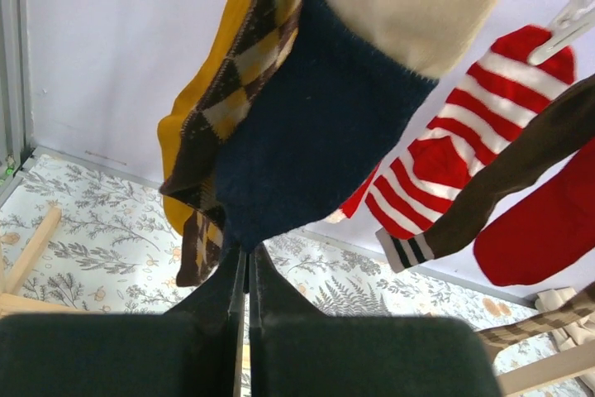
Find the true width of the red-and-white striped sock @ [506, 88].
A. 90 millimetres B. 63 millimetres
B. 63 millimetres

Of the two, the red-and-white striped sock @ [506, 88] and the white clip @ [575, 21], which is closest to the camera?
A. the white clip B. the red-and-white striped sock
A. the white clip

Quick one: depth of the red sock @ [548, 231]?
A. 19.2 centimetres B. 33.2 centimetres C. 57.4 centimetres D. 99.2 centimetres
B. 33.2 centimetres

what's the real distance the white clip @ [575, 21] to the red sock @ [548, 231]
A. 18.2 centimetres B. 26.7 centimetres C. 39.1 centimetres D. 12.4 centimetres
A. 18.2 centimetres

